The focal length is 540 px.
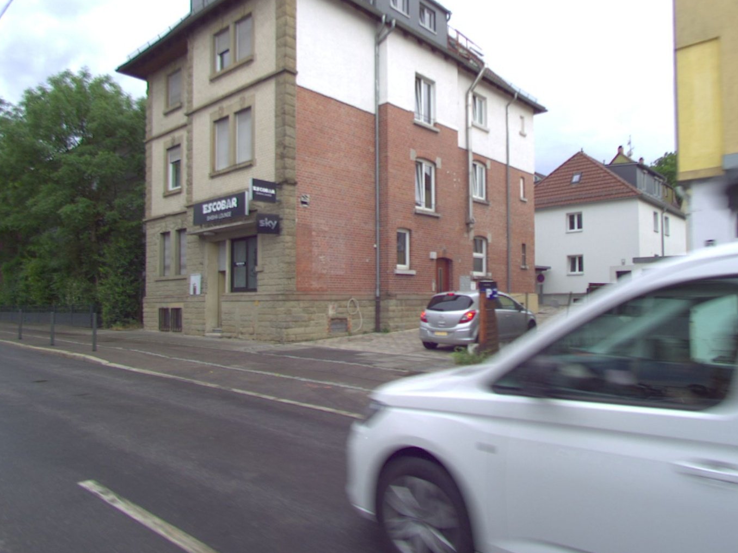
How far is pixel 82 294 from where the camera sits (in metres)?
26.4

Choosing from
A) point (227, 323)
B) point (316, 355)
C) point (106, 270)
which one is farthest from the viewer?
point (106, 270)

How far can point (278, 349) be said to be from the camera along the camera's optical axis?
14.3 meters

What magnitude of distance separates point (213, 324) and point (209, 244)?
2656 mm

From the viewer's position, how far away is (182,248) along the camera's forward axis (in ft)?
70.3

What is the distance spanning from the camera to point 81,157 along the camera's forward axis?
80.3ft

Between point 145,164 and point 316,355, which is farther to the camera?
point 145,164

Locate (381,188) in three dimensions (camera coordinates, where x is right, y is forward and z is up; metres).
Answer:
(0.43, 18.52, 2.92)

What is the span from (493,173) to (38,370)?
19.0 meters

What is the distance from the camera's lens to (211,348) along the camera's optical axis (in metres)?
15.3

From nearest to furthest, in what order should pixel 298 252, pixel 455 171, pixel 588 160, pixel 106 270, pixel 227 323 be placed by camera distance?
1. pixel 298 252
2. pixel 227 323
3. pixel 455 171
4. pixel 106 270
5. pixel 588 160

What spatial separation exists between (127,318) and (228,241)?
364 inches

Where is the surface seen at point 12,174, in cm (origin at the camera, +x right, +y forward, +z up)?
(-1606, 2537, 448)

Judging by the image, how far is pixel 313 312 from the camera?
53.5 feet

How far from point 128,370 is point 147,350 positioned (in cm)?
359

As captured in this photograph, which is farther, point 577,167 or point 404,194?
point 577,167

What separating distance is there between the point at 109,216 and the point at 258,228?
1530cm

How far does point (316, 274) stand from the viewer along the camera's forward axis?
16555mm

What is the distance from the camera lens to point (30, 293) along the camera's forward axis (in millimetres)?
32463

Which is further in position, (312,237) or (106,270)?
(106,270)

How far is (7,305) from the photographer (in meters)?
35.8

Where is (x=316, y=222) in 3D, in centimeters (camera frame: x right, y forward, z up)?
(-159, 1667, 162)

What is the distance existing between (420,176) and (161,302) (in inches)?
442
